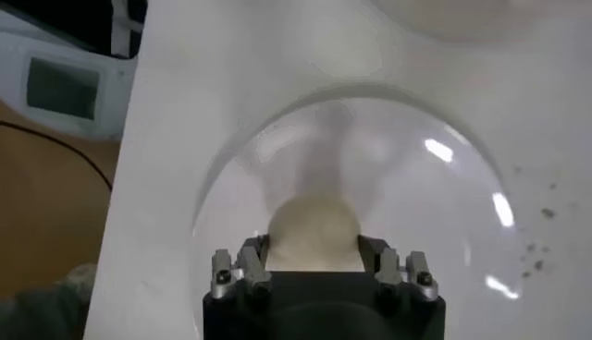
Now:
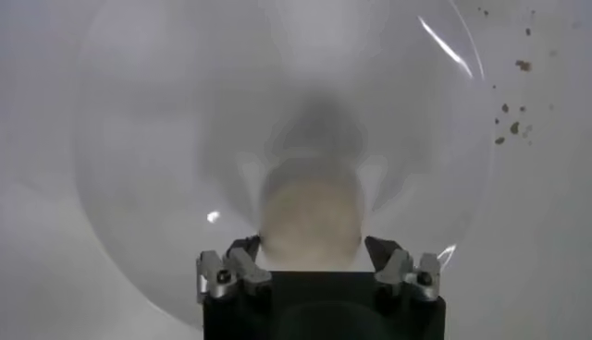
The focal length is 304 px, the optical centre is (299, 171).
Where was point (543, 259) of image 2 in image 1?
out of view
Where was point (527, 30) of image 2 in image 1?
[553, 186]
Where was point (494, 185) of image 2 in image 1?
[519, 312]
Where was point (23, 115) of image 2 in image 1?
[150, 229]
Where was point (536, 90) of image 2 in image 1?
[559, 234]
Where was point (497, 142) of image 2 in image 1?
[523, 276]
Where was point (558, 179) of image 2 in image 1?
[578, 313]
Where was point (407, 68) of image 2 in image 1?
[451, 214]
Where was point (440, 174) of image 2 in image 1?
[473, 302]
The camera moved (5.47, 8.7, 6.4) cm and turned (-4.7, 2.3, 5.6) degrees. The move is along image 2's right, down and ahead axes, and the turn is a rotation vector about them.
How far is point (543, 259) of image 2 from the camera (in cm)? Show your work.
Match in image 1: out of view, so can't triangulate
Estimated depth ≈ 28.0 cm
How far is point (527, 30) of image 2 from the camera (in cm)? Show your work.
Match in image 1: (553, 186)
Lens distortion: small
Corrected for the turn = (553, 186) rotated by (4.7, -2.3, -5.6) degrees = (533, 137)
Disparity in y = 137 - 30 = 107 px
Pixels from centre = 137 - 171 = -34 px
Depth = (focal length · move down - pixels from centre · move ahead) / disparity = (304 · 8.7 - (-34) · 6.4) / 107 = (2644.8 - (-217.6)) / 107 = 2862.4 / 107 = 26.8 cm
